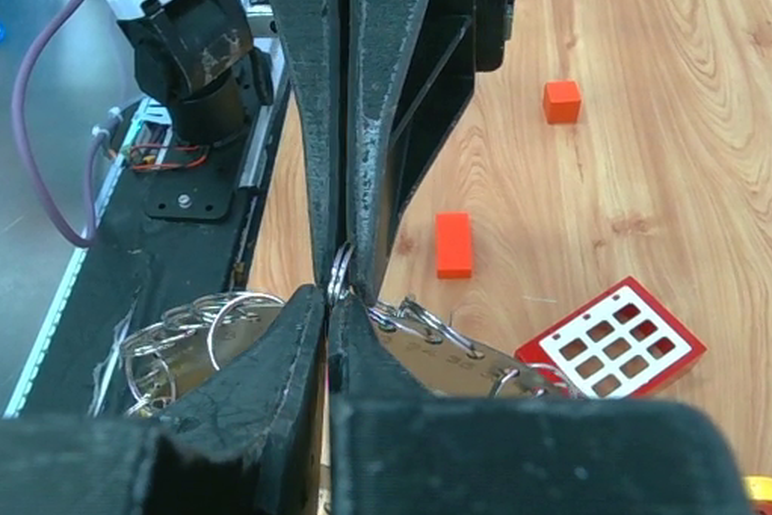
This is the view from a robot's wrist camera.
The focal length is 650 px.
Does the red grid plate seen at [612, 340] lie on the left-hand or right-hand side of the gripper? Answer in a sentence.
Compared with the jaws, the red grid plate seen at [612, 340] is off to the right.

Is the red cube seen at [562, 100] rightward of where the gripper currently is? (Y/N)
Y.

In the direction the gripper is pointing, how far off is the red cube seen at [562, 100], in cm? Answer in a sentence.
Looking down the gripper's axis, the fingertips are behind the red cube seen at [562, 100] by 34.1 cm.

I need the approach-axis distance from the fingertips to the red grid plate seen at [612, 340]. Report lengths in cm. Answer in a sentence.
Along where the gripper points, the separation between its tips and the red grid plate seen at [612, 340] is 11.9 cm.

